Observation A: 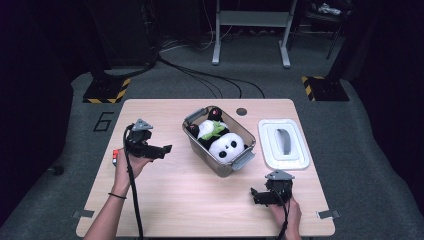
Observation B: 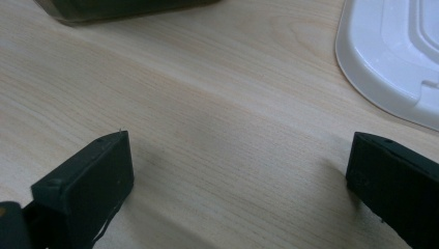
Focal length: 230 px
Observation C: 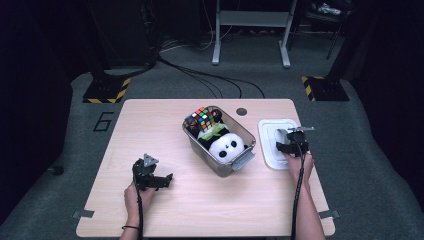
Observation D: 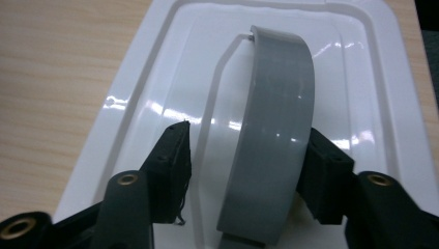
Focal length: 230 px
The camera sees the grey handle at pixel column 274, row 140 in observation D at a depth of 8.0 cm.
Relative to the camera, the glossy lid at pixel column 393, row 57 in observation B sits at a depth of 11.6 cm.
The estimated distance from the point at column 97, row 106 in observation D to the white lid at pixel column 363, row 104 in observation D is 16.1 cm.
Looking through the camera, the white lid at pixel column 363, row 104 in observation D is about 13.1 cm away.
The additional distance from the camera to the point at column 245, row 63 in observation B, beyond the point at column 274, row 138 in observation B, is 2.1 cm.
